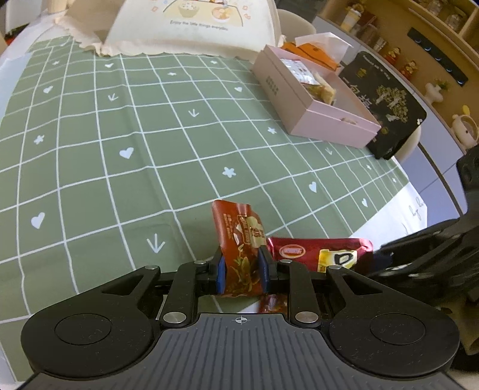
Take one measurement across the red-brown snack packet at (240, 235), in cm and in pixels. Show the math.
Physical size ≈ 6.3 cm
Opposite edges: (236, 203), (249, 295)
Size in pixels = √((249 − 236)² + (295 − 203)²) = 93 px
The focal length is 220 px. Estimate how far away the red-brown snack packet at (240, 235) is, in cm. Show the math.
Distance = focal length × physical size / size in pixels = 220 × 6.3 / 93 = 14.9 cm
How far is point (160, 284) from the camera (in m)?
0.086
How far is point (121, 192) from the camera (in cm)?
17.2
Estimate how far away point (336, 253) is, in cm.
16.0
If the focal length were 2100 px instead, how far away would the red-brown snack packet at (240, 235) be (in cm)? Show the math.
Distance = focal length × physical size / size in pixels = 2100 × 6.3 / 93 = 142.3 cm
